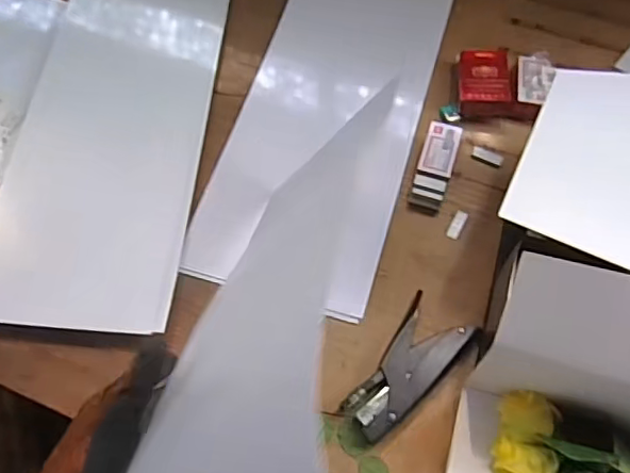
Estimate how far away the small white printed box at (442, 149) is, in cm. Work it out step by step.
Edge pixels: (446, 123), (432, 175)
True size ≈ 6.1 cm
Apparent size = √((446 - 432)² + (175 - 123)²) = 54 px
Focal length ≈ 610 px
Depth = focal length × true size / apparent size = 610 × 6.1 / 54 = 68.9 cm
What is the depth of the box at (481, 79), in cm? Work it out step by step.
Edge pixels: (484, 50), (484, 117)
True size ≈ 8.0 cm
Apparent size = 117 - 50 = 67 px
Depth = focal length × true size / apparent size = 610 × 8.0 / 67 = 72.8 cm
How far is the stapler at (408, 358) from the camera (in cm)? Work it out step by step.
Edge pixels: (450, 328), (370, 444)
True size ≈ 13.7 cm
Apparent size = √((450 - 370)² + (444 - 328)²) = 141 px
Depth = focal length × true size / apparent size = 610 × 13.7 / 141 = 59.3 cm
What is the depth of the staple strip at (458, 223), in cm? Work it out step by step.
Edge pixels: (463, 211), (450, 238)
True size ≈ 3.3 cm
Apparent size = √((463 - 450)² + (238 - 211)²) = 30 px
Depth = focal length × true size / apparent size = 610 × 3.3 / 30 = 67.1 cm
